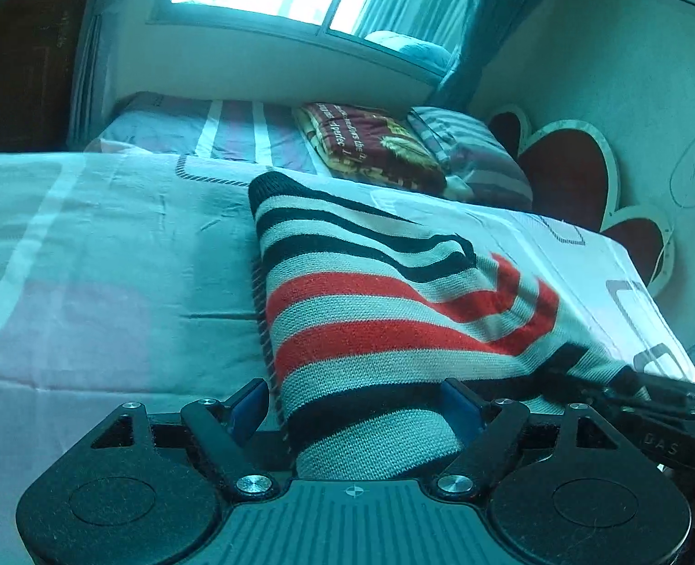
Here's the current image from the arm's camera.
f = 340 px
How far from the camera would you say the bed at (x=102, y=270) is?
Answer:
Approximately 0.6 feet.
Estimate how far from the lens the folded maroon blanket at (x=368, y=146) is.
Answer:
Approximately 3.7 feet.
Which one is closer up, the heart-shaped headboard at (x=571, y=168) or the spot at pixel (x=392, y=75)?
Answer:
The heart-shaped headboard at (x=571, y=168).
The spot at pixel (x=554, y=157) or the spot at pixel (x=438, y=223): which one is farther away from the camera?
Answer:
The spot at pixel (x=554, y=157).
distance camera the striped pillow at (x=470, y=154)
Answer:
Approximately 4.2 feet.
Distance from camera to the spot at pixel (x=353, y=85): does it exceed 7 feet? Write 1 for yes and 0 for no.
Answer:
0
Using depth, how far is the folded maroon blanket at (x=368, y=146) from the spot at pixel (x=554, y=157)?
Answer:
Approximately 3.3 feet.
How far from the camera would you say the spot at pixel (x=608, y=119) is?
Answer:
Approximately 3.7 feet.
